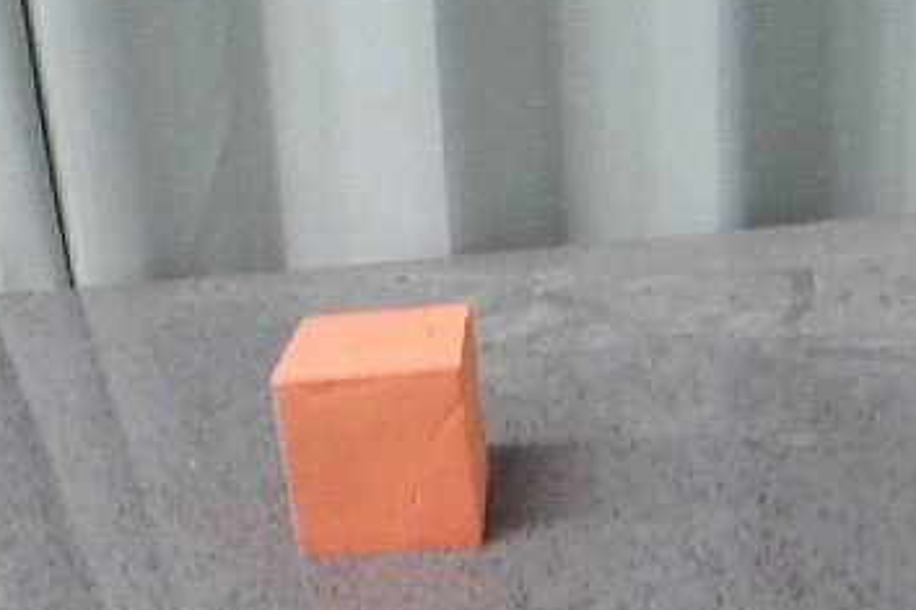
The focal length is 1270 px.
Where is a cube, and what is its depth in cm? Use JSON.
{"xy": [374, 385], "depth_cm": 38.9}
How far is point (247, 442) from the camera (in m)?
0.51
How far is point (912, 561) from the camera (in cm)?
37.2
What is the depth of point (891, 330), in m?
0.55
